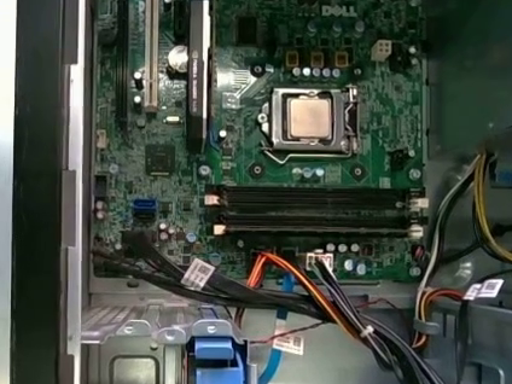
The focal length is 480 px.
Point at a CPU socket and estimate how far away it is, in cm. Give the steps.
Location: (304, 121)
Edges: (260, 125), (355, 123)
Apparent size = sqrt((355 - 260)^2 + (125 - 123)^2) = 95 px
Real size ≈ 7.1 cm
Depth = focal length * real size / apparent size = 480 * 7.1 / 95 = 35.9 cm
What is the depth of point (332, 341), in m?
0.369
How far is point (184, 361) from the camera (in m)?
0.212
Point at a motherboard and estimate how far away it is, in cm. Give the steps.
Location: (259, 77)
Edges: (95, 113), (424, 119)
Apparent size = sqrt((424 - 95)^2 + (119 - 113)^2) = 329 px
Real size ≈ 24.4 cm
Depth = focal length * real size / apparent size = 480 * 24.4 / 329 = 35.6 cm
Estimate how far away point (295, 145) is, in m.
0.348
